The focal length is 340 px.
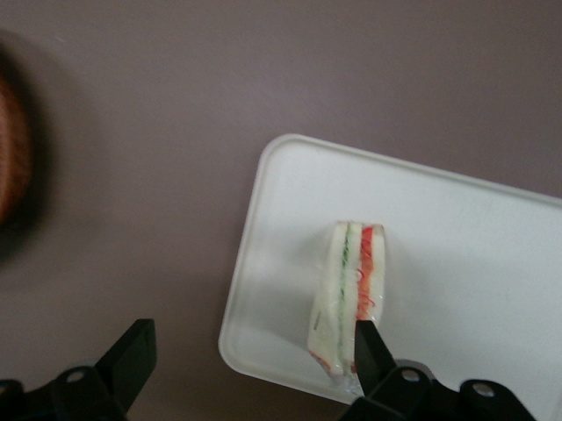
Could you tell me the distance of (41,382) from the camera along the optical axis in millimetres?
422

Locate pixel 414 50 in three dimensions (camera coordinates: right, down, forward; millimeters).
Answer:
(126, -158, 325)

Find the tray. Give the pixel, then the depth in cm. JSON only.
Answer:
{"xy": [474, 254], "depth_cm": 34.3}

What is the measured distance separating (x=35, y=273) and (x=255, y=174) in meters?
0.290

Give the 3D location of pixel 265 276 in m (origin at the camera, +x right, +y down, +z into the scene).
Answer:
(-0.019, 0.067, 0.369)

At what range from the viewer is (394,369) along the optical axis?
0.107 meters

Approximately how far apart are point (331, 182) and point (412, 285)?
0.137 metres

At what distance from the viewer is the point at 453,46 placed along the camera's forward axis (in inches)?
12.63

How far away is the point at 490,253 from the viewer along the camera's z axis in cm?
34.2

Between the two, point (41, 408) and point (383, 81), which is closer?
point (41, 408)

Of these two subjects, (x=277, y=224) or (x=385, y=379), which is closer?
(x=385, y=379)

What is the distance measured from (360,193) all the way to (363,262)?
0.237 ft

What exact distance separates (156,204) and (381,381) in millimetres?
321

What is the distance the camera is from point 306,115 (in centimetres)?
34.4

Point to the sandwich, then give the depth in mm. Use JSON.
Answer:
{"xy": [350, 294], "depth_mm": 303}

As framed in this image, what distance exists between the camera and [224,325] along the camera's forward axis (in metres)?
0.377

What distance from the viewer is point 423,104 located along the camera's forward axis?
13.02 inches

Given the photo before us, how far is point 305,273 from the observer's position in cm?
36.5

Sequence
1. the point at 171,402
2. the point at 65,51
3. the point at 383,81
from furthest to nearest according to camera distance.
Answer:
1. the point at 171,402
2. the point at 65,51
3. the point at 383,81
